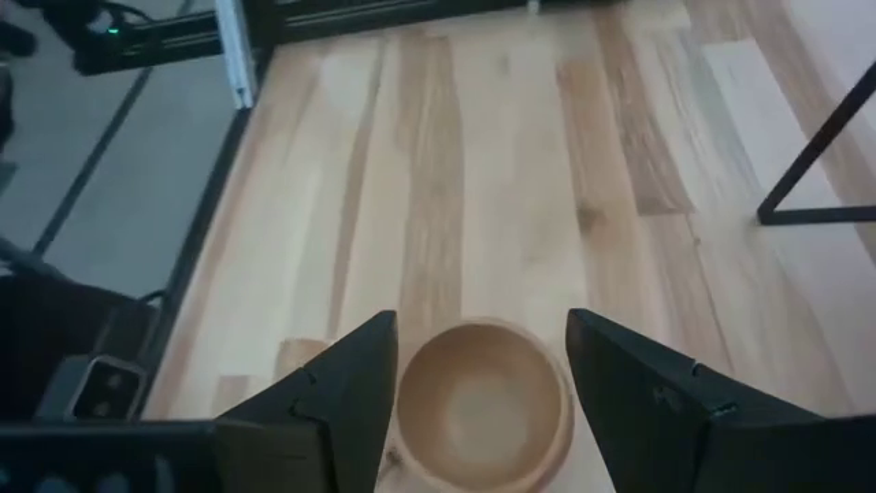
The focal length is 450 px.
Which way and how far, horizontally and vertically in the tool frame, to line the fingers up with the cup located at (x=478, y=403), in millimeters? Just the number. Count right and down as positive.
13, 126
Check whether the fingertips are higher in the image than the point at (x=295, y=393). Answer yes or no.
yes
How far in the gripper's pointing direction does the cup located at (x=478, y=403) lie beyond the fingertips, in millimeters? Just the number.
123
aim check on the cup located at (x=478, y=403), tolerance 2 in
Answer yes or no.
no
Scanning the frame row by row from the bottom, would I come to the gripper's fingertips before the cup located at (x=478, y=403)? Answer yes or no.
no
